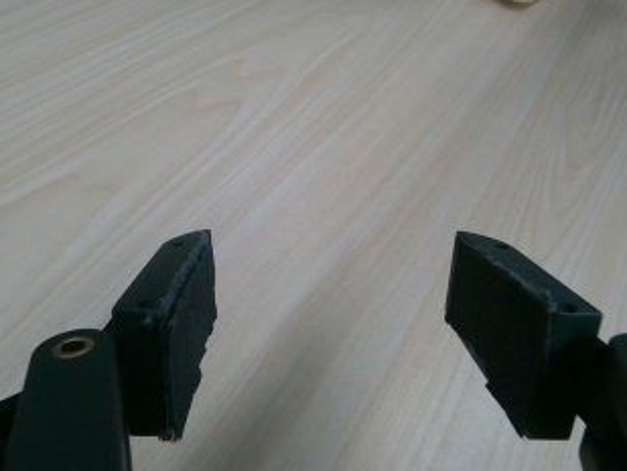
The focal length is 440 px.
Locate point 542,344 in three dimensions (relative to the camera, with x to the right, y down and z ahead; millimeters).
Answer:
(38, 18, 74)

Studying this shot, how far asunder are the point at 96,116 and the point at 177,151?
4.3cm

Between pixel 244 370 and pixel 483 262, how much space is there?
0.096 metres

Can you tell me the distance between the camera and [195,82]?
0.232 m

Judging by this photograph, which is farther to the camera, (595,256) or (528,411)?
(595,256)

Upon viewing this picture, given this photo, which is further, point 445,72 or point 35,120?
point 445,72

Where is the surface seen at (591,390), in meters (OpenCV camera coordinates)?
(0.044, 0.025, 0.072)

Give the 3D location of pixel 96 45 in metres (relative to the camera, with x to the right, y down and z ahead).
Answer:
(-0.117, -0.103, 0.232)

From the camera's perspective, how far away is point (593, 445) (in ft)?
0.222

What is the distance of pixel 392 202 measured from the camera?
0.701 ft

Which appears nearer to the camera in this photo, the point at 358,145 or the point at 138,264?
the point at 138,264

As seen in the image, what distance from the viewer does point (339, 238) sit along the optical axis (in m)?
0.195

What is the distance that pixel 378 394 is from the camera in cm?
16.0

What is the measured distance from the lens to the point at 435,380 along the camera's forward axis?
0.550 feet

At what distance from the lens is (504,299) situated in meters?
0.084

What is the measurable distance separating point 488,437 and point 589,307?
0.349 feet

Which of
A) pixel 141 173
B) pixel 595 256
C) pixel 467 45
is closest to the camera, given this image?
pixel 141 173

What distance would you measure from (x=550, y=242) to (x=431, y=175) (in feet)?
0.218

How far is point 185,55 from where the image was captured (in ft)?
0.796

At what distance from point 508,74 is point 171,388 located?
12.15 inches

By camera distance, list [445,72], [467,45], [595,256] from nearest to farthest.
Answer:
[595,256]
[445,72]
[467,45]

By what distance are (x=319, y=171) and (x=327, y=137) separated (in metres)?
0.025

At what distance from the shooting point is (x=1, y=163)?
0.179 metres
